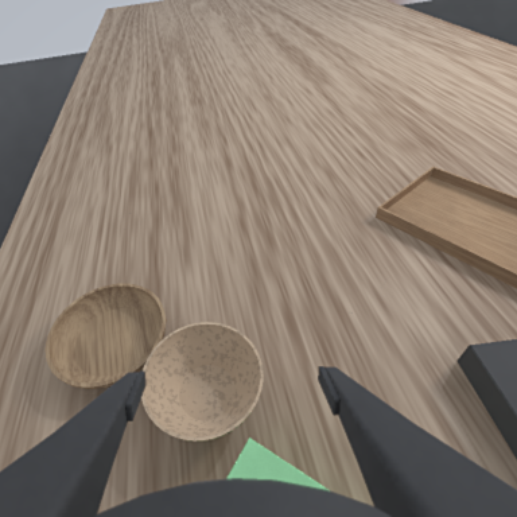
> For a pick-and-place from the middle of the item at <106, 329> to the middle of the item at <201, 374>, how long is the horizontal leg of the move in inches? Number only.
4
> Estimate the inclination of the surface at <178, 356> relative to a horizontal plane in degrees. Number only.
51
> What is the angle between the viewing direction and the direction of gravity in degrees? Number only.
44
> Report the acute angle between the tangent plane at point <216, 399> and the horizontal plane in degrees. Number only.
0
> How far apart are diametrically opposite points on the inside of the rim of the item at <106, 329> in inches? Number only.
4
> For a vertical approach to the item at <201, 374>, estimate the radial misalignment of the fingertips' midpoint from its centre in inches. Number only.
2
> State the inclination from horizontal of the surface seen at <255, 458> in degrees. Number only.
0
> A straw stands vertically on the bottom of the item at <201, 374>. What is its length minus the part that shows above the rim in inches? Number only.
1
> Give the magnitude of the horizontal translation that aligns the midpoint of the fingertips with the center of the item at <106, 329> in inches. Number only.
6
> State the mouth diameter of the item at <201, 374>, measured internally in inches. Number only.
3
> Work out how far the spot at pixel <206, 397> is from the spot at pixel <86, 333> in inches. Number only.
5
